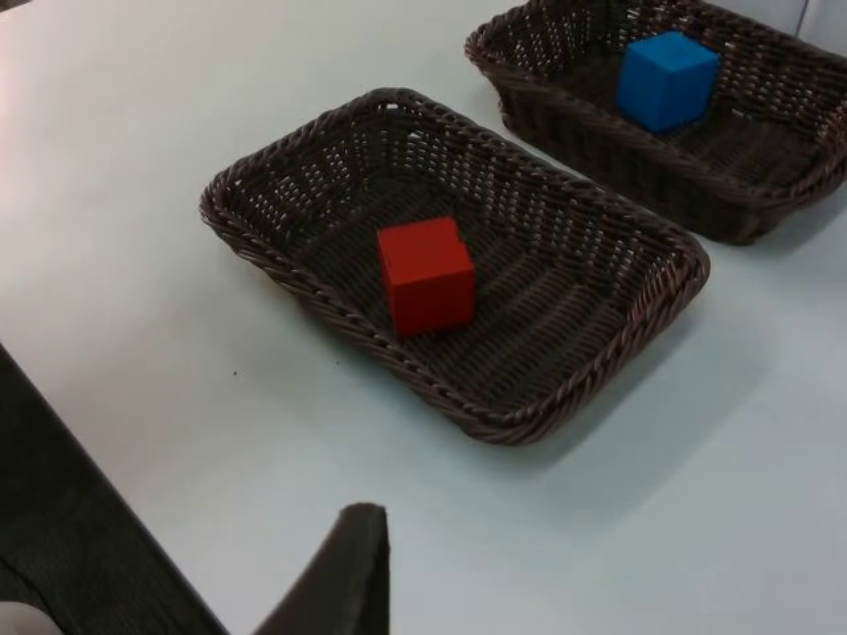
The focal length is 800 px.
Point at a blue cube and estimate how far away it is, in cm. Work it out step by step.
Pixel: (667, 80)
Endpoints: (621, 68), (710, 96)
Span in the image = √((710 − 621)² + (96 − 68)²) = 93 px
Actual span ≈ 7.0 cm
Depth = focal length × actual span / span in the image = 800 × 7.0 / 93 = 60.2 cm
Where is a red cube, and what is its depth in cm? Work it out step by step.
Pixel: (424, 275)
Endpoints: (418, 222), (440, 330)
Span in the image = √((440 − 418)² + (330 − 222)²) = 110 px
Actual span ≈ 6.8 cm
Depth = focal length × actual span / span in the image = 800 × 6.8 / 110 = 49.5 cm
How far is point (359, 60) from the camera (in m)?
0.75
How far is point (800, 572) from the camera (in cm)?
40.8
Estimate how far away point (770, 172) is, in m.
0.60
